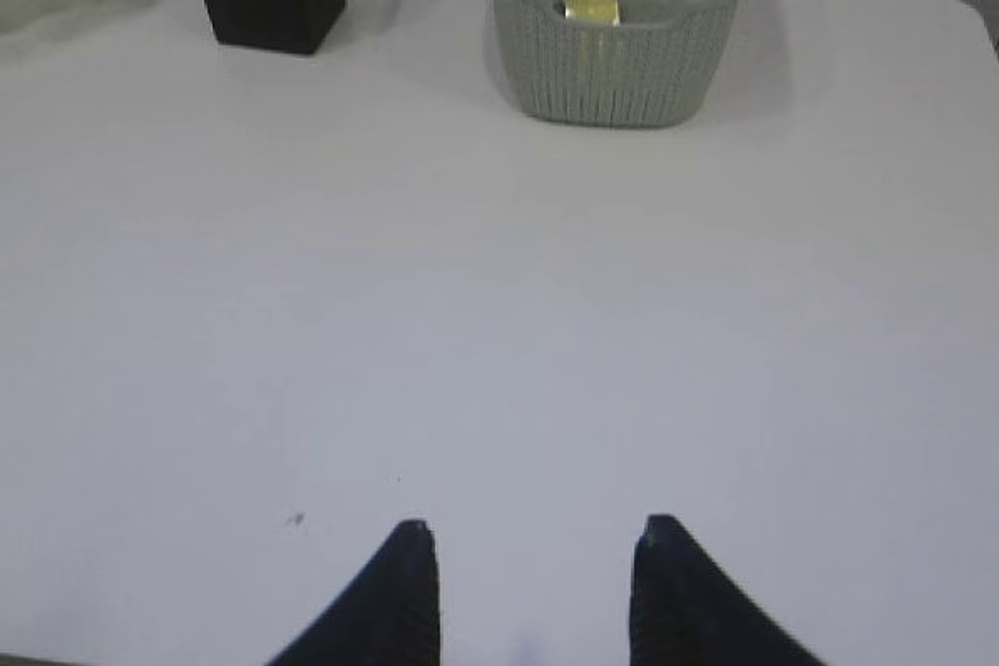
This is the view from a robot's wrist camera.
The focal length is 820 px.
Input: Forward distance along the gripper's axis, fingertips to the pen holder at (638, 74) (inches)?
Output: 16.5
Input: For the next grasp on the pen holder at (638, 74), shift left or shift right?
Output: right
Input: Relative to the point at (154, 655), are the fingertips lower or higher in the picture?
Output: higher
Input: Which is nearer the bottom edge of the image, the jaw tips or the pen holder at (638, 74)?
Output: the jaw tips
